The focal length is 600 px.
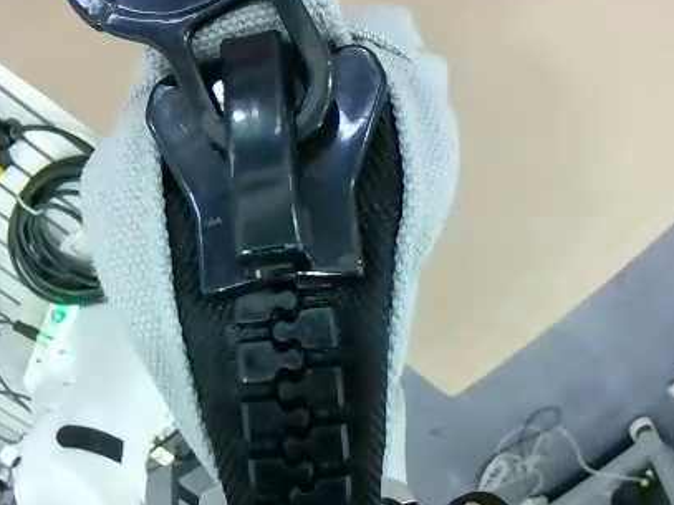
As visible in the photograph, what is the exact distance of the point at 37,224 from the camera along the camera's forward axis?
548 mm

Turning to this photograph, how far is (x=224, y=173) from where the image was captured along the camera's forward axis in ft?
0.249

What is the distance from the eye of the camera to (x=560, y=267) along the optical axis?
0.469 m

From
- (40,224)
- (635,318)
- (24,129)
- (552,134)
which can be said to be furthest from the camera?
(635,318)

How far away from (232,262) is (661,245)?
1721 mm

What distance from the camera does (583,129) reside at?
40.9cm

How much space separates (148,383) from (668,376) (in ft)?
5.836

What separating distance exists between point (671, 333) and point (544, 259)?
4.972ft

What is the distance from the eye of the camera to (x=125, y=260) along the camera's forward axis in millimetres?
82

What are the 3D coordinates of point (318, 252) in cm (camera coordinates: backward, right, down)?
(-7.4, -0.2, 0.0)

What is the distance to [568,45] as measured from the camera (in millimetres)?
377

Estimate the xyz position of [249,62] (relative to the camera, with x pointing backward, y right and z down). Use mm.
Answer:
(-73, -11, -24)

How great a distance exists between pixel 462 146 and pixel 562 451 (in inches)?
70.81

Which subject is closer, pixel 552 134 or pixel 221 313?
pixel 221 313

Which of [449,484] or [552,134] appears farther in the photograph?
[449,484]

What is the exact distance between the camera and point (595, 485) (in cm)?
181.9

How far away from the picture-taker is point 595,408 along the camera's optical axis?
1.810 m

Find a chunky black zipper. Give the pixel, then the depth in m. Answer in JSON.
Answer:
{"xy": [264, 368], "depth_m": 0.072}
